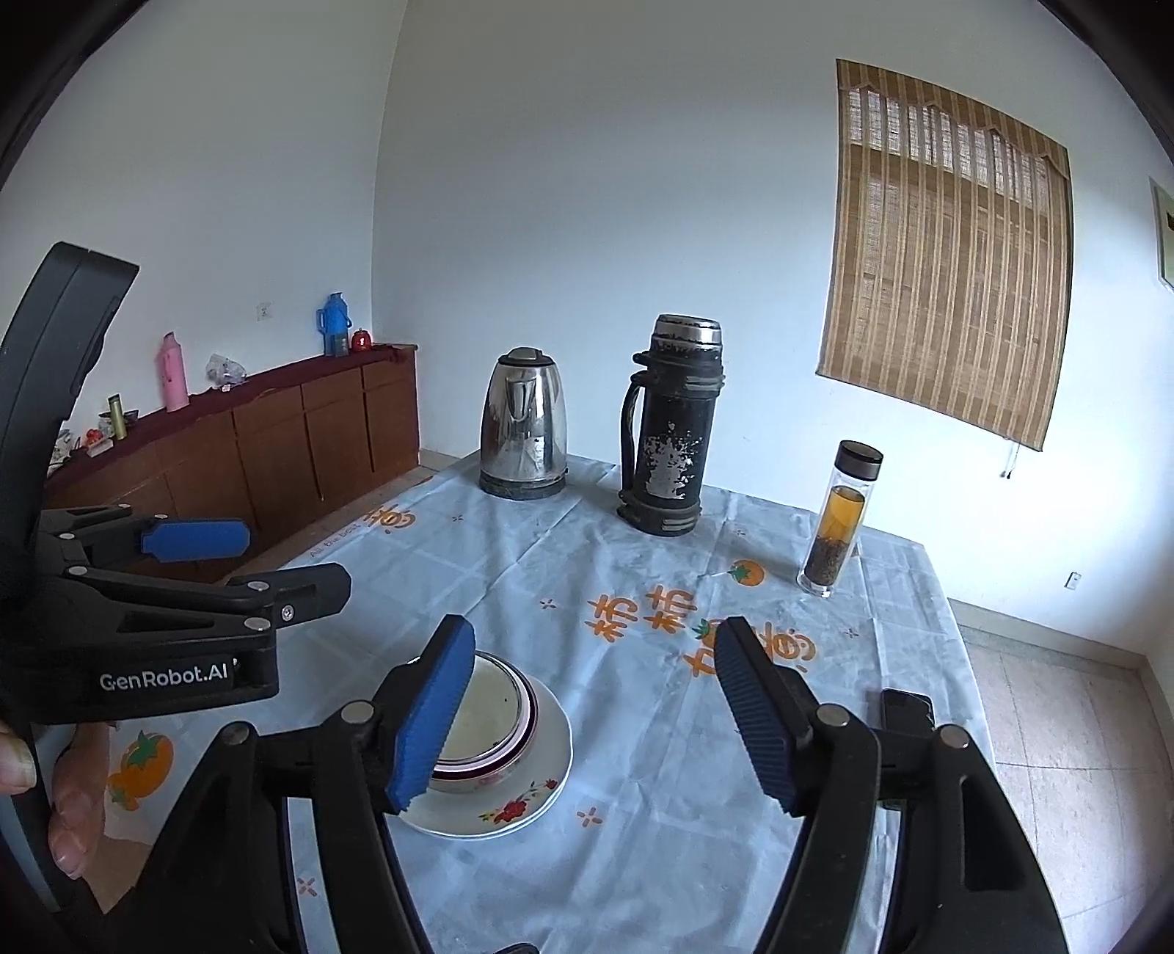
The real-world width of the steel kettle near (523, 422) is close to 14.6 centimetres.
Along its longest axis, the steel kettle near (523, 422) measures 26.1 centimetres.
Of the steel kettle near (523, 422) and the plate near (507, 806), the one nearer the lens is the plate.
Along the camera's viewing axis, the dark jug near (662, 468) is 65.7 centimetres out.
